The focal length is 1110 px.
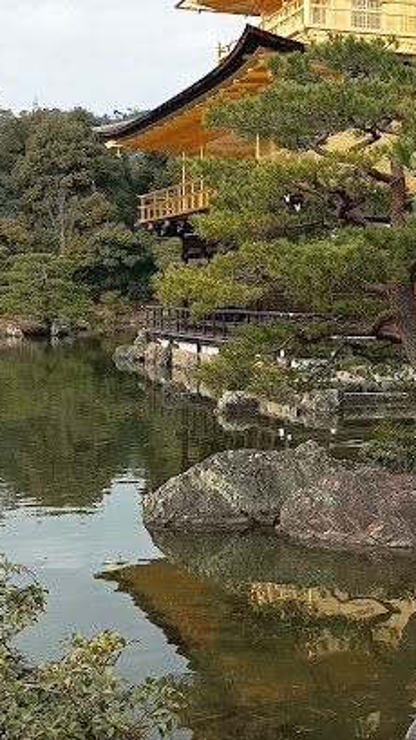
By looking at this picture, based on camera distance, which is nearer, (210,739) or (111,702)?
(111,702)

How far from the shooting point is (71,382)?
2283 cm

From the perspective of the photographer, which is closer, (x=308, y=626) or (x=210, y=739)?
(x=210, y=739)

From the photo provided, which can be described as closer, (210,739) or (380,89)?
(210,739)

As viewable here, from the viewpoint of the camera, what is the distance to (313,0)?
66.1ft

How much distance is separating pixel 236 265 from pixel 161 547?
9.24 ft

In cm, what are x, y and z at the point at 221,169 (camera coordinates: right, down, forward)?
(14, -192, 1075)

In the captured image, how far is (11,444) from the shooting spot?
49.6 ft

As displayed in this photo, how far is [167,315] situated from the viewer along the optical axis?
28.7m

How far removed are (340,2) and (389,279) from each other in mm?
11504

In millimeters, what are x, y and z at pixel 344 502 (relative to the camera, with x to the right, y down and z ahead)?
(1239, 1200, 9952)

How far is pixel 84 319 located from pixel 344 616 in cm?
3155

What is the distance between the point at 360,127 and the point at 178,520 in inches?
157

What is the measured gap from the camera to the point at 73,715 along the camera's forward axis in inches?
136

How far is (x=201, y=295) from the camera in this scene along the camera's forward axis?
37.4ft

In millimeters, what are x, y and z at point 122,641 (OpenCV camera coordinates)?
(-304, 965, 3928)

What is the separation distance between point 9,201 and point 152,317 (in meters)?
22.2

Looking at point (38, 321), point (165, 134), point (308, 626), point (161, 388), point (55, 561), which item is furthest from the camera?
point (38, 321)

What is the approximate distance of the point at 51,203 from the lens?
45.8 metres

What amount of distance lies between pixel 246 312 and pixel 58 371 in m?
5.57

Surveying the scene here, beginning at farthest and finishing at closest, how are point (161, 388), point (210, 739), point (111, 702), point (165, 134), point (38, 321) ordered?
1. point (38, 321)
2. point (165, 134)
3. point (161, 388)
4. point (210, 739)
5. point (111, 702)

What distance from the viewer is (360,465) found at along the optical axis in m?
10.9

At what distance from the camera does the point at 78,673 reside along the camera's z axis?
361 centimetres
